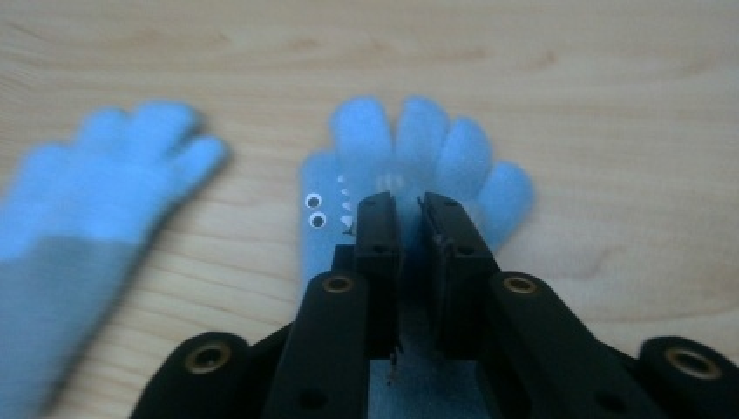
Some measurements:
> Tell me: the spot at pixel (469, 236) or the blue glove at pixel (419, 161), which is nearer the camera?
The spot at pixel (469, 236).
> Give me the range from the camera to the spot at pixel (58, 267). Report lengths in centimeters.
13.1 centimetres.
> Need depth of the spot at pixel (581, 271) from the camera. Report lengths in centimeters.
13.1 centimetres.
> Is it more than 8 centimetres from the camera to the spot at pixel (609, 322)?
Yes.
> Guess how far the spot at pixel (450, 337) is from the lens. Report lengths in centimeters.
7.7 centimetres.
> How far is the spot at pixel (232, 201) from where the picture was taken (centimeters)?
15.5 centimetres.
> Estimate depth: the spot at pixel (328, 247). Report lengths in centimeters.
12.8 centimetres.
